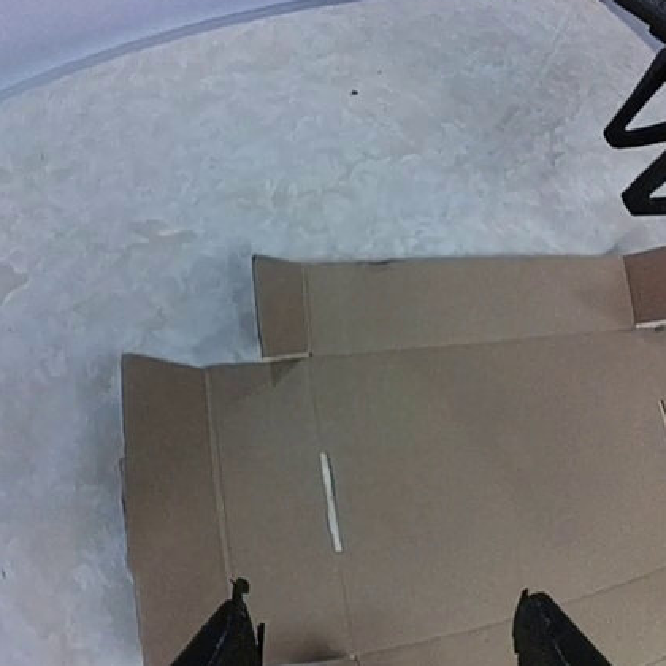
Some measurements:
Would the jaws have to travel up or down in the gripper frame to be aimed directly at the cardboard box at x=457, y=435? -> down
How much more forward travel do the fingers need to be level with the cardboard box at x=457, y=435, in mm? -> 223 millimeters
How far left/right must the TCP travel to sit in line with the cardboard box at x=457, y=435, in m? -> 0.049 meters to the right
